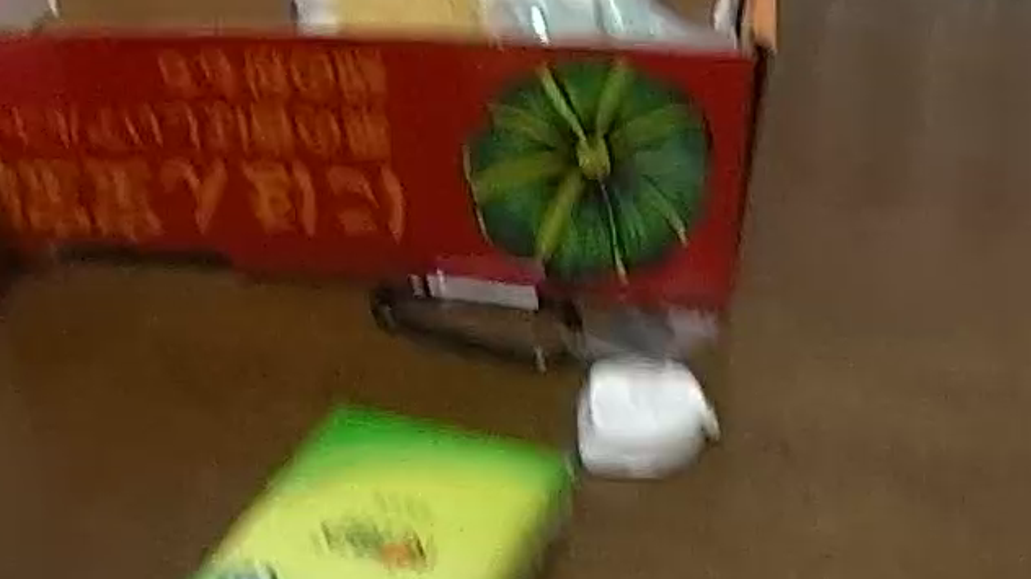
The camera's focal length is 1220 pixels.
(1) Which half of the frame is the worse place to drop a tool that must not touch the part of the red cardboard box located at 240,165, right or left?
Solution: left
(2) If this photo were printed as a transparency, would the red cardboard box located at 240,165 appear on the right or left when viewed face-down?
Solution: right
